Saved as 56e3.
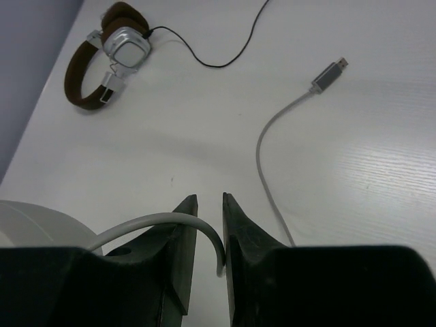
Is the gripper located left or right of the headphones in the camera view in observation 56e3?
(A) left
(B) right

(B) right

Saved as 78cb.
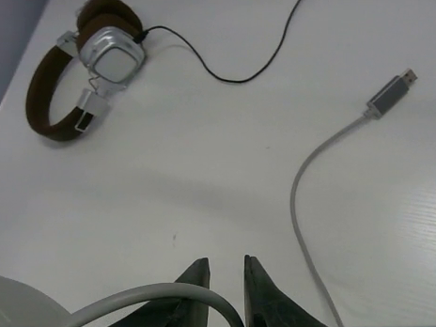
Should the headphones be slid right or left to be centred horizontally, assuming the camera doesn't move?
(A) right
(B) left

(A) right

